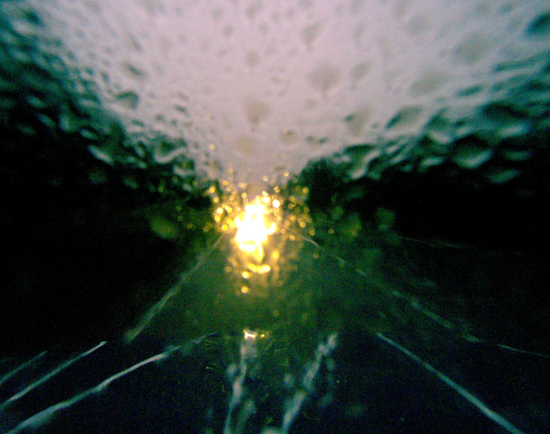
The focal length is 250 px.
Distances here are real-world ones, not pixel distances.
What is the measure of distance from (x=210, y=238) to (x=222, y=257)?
5.42m

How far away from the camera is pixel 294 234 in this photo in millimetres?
13752

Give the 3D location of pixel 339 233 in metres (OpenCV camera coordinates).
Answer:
(3.36, 0.88, 13.54)

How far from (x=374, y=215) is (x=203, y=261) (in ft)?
85.5

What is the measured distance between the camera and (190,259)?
26.0ft

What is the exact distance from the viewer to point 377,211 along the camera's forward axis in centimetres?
3041

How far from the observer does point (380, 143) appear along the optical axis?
3704 centimetres

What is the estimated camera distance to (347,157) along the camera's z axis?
42090 mm

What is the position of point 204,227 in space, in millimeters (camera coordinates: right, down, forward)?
(-4999, 723, 17185)

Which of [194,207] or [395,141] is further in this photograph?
[395,141]

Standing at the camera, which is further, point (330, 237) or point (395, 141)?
point (395, 141)

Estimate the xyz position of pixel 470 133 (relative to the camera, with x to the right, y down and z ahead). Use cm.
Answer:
(1558, -670, 2122)

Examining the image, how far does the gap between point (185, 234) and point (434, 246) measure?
11085mm

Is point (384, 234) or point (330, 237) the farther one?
point (384, 234)

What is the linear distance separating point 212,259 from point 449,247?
8.26 m

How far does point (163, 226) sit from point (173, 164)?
1114 inches

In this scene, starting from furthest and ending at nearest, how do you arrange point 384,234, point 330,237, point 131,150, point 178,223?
1. point 131,150
2. point 178,223
3. point 384,234
4. point 330,237

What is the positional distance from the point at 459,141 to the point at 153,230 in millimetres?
22843

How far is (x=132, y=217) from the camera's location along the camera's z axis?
38.8 feet

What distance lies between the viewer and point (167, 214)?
17234 mm

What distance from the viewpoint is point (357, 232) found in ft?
45.4

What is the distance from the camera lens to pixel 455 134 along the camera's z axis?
2444 cm

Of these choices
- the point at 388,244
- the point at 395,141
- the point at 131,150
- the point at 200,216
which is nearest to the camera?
the point at 388,244
